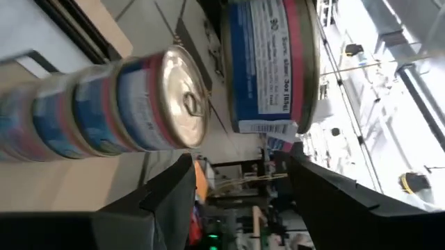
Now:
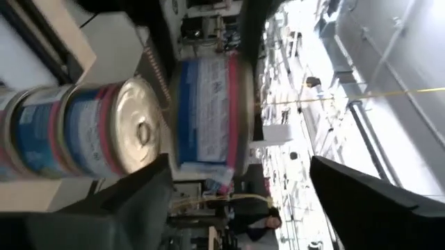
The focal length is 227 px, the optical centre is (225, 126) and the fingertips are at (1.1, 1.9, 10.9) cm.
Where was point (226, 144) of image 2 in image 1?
[289, 91]
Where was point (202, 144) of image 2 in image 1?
[263, 93]
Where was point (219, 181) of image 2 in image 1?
[282, 139]
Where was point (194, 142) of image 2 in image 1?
[253, 92]
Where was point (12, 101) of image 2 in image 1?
[69, 81]
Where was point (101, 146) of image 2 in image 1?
[154, 117]
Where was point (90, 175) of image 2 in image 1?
[146, 147]
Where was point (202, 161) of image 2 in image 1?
[263, 114]
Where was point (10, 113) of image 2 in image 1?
[70, 92]
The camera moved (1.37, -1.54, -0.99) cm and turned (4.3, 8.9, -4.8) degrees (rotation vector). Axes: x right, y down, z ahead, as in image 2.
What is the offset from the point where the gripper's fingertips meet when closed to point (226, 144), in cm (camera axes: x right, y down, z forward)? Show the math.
Match in image 1: (289, 91)
Lens distortion: small
With the camera's turn undone = (289, 91) rotated by (-4.3, -8.9, 4.8) degrees = (254, 113)
Shift in y = 113 - 144 = -31 px
Pixels from centre = 113 - 126 = -13 px
Depth = (focal length * move down - pixels from centre * move ahead) / shift = (227 * (-1.54) - (-13) * (-0.99)) / (-31) = (-349.58 - 12.87) / (-31) = -362.45 / (-31) = 11.7 cm
Right of the camera = (x - centre x) * depth / focal length = (226 - 225) * 11.7 / 227 = 0.1 cm
Down from the camera = (y - centre y) * depth / focal length = (144 - 126) * 11.7 / 227 = 0.9 cm
From the fingertips = (right, down, depth) - fingertips = (0.1, 0.9, 11.7) - (1.1, 1.9, 10.9) = (-1.0, -1.0, 0.8) cm
Between the fingers? maybe
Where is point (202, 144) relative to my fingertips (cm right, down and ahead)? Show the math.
Match in image 1: (263, 93)
Lens distortion: small
With the camera's turn undone = (263, 93) rotated by (-4.3, -8.9, 4.8) degrees = (229, 112)
Shift in y = 112 - 144 = -32 px
Pixels from centre = 112 - 126 = -14 px
Depth = (focal length * move down - pixels from centre * move ahead) / shift = (227 * (-1.54) - (-14) * (-0.99)) / (-32) = (-349.58 - 13.86) / (-32) = -363.44 / (-32) = 11.4 cm
Right of the camera = (x - centre x) * depth / focal length = (202 - 225) * 11.4 / 227 = -1.2 cm
Down from the camera = (y - centre y) * depth / focal length = (144 - 126) * 11.4 / 227 = 0.9 cm
From the fingertips = (right, down, depth) - fingertips = (-1.2, 0.9, 11.4) - (1.1, 1.9, 10.9) = (-2.3, -1.0, 0.5) cm
Between the fingers? maybe
